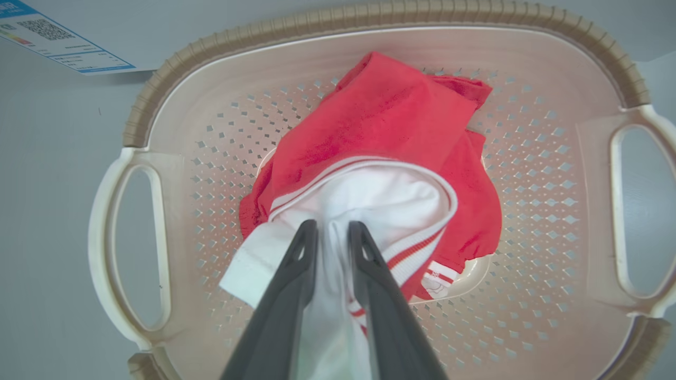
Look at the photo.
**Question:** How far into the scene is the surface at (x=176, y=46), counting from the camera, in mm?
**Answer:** Approx. 210 millimetres.

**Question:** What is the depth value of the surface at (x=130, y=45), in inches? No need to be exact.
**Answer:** Approx. 8 inches.

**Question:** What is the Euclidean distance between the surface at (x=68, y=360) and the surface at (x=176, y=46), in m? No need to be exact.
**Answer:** Approx. 0.33 metres.

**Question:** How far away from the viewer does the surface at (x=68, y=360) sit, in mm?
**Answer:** Approx. 245 millimetres.

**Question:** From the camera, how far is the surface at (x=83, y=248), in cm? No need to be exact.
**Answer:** Approx. 24 centimetres.

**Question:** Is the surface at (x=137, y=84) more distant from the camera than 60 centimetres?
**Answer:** No.

